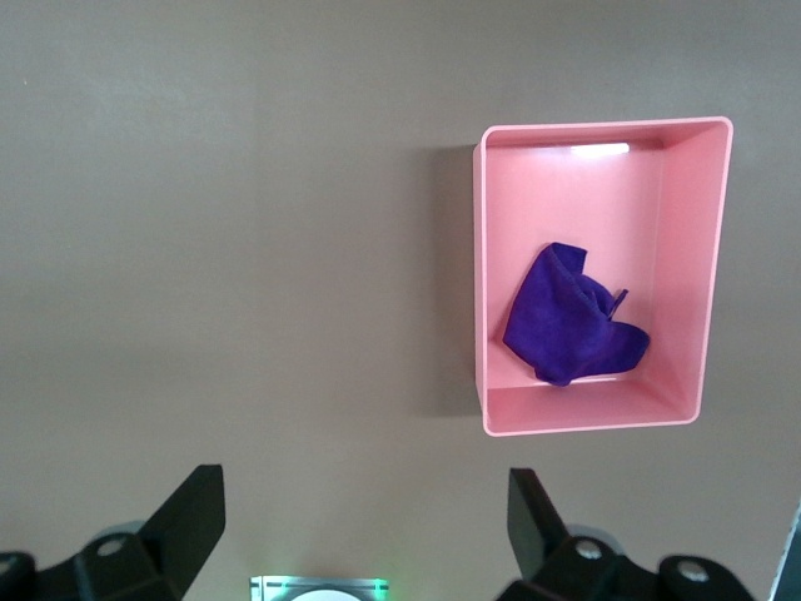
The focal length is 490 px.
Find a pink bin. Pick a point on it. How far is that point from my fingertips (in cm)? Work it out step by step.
Where the fingertips would meet: at (371, 478), depth ≈ 16.4 cm
Pink bin: at (630, 190), depth ≈ 56.8 cm
Forward = object depth − fingertip depth = 56.8 − 16.4 = 40.4 cm
Right of the fingertips ≈ 27.8 cm
Down from the fingertips ≈ -19.1 cm
Total distance = √(forward² + right² + down²) = √(40.4² + 27.8² + (-19.1)²) = 52.6 cm
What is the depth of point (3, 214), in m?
0.55
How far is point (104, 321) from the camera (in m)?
0.58
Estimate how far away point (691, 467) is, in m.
0.67
